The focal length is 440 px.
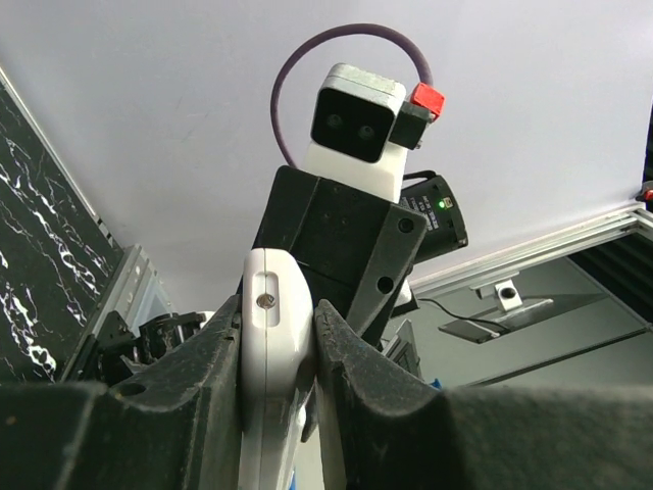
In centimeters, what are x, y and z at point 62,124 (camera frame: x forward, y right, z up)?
(66.2, -41.8, 19.2)

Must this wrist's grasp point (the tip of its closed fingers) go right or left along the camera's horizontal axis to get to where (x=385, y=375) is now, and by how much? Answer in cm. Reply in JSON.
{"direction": "right", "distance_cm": 2.7}

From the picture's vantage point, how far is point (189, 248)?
807mm

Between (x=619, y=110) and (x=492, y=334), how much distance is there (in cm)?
43.1

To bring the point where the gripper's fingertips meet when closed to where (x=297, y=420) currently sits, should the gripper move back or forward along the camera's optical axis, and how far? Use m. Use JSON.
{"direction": "back", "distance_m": 0.022}

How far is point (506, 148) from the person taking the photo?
2.587ft

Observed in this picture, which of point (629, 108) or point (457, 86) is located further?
point (629, 108)

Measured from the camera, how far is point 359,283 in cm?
22.2

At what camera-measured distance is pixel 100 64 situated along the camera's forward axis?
0.63m

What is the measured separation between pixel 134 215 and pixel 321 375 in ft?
2.43

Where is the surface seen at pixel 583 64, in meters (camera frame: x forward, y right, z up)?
(0.728, 0.401, 0.283)

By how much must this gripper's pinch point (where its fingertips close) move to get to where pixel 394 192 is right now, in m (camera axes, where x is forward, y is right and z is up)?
(0.098, 0.052, 0.048)

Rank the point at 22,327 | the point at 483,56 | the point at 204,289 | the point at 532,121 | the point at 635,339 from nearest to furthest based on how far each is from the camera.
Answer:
the point at 22,327
the point at 483,56
the point at 532,121
the point at 204,289
the point at 635,339

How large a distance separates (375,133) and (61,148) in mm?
645

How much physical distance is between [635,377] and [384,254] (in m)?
3.50

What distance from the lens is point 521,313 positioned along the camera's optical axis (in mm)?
871

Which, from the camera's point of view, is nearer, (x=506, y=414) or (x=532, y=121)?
(x=506, y=414)

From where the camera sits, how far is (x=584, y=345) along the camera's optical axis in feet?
10.62

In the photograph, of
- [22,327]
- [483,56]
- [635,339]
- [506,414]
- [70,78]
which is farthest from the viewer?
[635,339]

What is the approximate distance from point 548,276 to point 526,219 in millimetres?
3093

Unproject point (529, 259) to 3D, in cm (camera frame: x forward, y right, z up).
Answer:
(90.7, 39.8, -3.0)

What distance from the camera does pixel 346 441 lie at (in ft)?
0.22

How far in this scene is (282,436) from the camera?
0.395ft

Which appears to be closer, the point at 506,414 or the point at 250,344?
the point at 506,414

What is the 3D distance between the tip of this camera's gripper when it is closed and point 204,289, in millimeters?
750

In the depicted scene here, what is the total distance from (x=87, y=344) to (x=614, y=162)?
0.92m

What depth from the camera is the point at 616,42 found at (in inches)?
28.26
